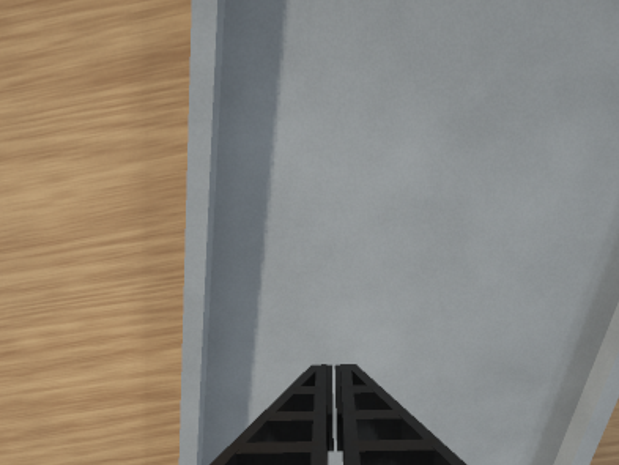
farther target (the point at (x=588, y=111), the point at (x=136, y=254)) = the point at (x=136, y=254)
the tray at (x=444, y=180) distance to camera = 16 cm
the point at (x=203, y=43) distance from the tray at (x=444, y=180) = 8 cm
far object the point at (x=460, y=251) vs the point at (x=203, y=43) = the point at (x=460, y=251)
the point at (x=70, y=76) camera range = 16 cm
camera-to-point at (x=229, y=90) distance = 15 cm
